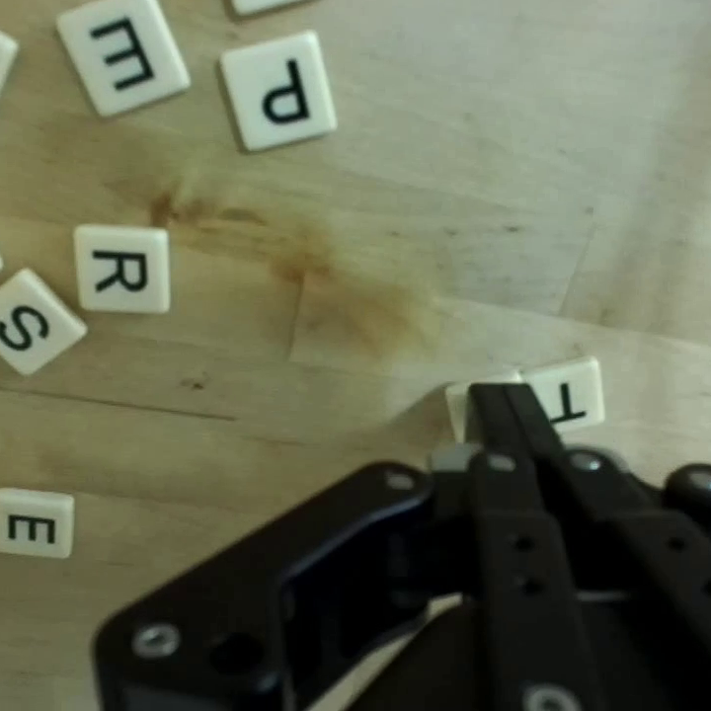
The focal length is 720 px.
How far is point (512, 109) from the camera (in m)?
0.148
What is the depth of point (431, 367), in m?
0.175
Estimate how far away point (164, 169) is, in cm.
14.8
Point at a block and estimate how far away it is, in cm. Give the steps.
Position in the image: (275, 70)
Opposite edges: (232, 104), (326, 80)
Size in the image = sqrt((326 - 232)^2 + (104 - 80)^2) = 97 px
Physical size ≈ 1.9 cm
Depth = focal length * physical size / size in the image = 720 * 1.9 / 97 = 14.1 cm
